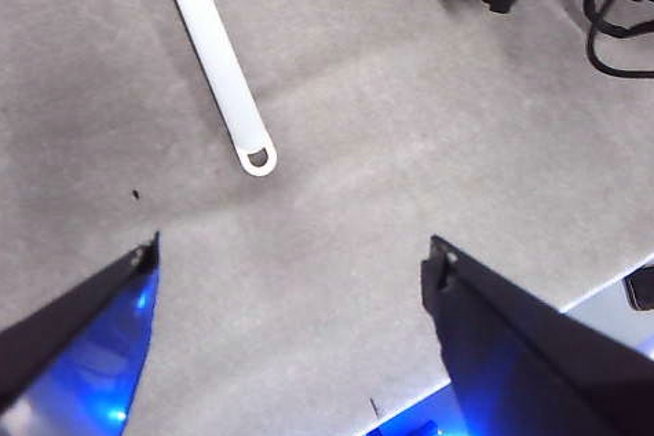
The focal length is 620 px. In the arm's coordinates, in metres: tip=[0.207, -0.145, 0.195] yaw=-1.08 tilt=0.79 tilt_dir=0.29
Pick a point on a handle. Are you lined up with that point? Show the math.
Handle: pixel (251, 139)
Spot straight below the gripper: (220, 341)
Offset right in the image ≈ 0.011 m
Offset up in the image ≈ 0.102 m
Image right, in the arm's axes = (cos(yaw), sin(yaw)) = (cos(-1.08), sin(-1.08)) = (0.471, -0.882)
Image up, in the arm's axes = (-sin(yaw), cos(yaw)) = (0.882, 0.471)
Move = offset right · image right + offset up · image up = 0.011 · (0.471, -0.882) + 0.102 · (0.882, 0.471) = (0.095, 0.038) m
New position = tip + move = (0.207, -0.145) + (0.095, 0.038) = (0.302, -0.107) m
Distance to move = √(0.095² + 0.038²) = 0.102 m
Lined up (within 0.02 m)? 0.102 ≥ 0.02, so no
